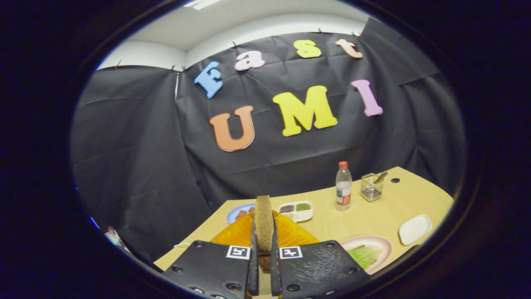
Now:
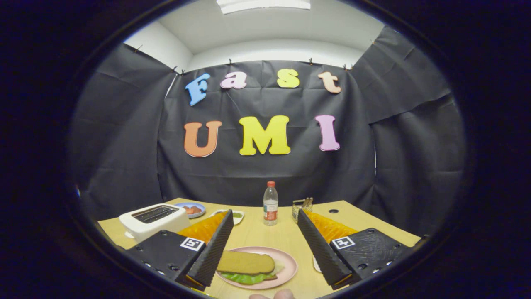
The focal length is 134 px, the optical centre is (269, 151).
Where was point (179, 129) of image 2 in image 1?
[205, 127]
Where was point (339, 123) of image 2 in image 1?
[375, 87]
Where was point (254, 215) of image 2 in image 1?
[322, 202]
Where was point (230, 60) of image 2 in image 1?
[233, 43]
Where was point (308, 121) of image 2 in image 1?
[344, 87]
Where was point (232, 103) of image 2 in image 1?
[257, 83]
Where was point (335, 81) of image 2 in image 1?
[353, 47]
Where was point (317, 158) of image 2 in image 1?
[366, 125]
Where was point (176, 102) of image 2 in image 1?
[191, 100]
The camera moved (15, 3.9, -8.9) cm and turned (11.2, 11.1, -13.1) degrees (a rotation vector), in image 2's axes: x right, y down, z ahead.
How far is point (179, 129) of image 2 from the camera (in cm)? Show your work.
Match in image 1: (205, 127)
Lens distortion: too large to triangulate
Depth by eye ≈ 89.5 cm
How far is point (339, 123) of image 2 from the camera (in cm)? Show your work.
Match in image 1: (375, 87)
Lens distortion: too large to triangulate
Depth by eye ≈ 92.0 cm
